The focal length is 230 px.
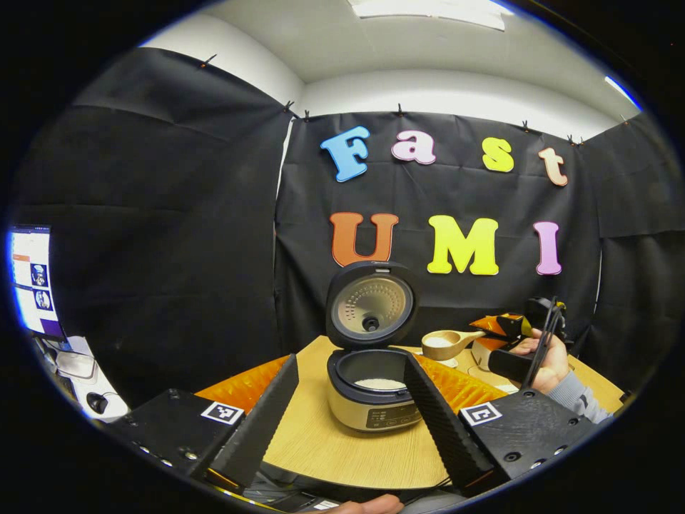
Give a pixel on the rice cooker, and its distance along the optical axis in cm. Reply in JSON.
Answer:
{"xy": [374, 399], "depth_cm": 31.8}

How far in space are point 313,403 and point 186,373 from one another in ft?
2.055

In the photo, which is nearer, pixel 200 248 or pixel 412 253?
pixel 200 248

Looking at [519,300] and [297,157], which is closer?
[519,300]

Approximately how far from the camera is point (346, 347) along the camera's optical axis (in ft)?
1.676

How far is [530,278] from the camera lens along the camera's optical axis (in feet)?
2.526

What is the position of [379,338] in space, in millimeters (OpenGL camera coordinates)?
(89, -227, -519)

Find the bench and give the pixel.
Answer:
(362, 457)

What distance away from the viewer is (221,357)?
0.805 meters

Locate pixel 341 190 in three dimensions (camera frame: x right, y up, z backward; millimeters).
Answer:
(-8, 352, -1020)

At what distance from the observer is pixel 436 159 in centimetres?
91.1

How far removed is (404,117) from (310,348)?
1.307m

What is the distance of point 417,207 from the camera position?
3.089 ft

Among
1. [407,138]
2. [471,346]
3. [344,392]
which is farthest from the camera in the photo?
[407,138]

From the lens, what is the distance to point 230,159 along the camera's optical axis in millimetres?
798

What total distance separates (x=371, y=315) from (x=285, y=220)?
2.295 feet

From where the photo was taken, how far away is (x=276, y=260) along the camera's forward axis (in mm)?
1054

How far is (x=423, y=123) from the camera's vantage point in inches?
36.30

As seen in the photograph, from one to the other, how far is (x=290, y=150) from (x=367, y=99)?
580 millimetres
